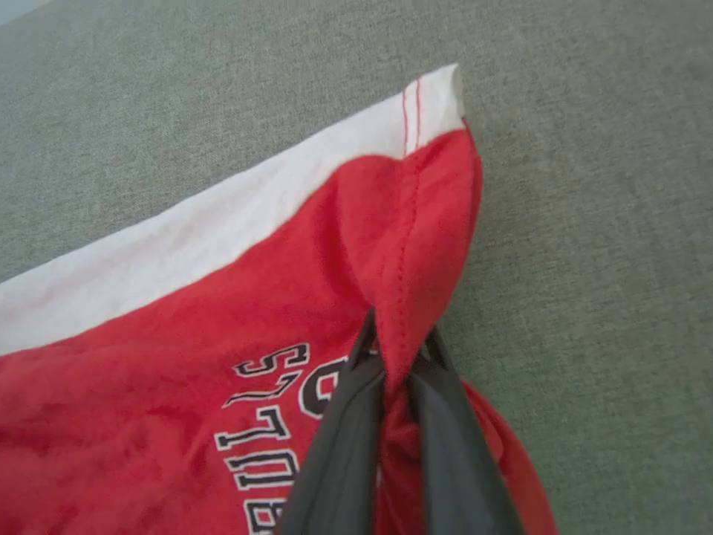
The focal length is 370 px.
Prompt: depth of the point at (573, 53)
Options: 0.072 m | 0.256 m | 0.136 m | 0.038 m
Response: 0.136 m

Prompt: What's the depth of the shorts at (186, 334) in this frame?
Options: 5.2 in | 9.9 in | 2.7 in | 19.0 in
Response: 5.2 in

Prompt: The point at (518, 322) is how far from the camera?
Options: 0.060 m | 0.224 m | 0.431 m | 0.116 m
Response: 0.116 m

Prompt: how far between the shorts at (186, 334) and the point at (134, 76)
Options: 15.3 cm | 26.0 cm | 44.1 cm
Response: 15.3 cm

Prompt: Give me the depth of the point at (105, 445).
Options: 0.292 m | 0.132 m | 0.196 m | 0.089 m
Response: 0.132 m

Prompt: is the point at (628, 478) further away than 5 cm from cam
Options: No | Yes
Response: Yes

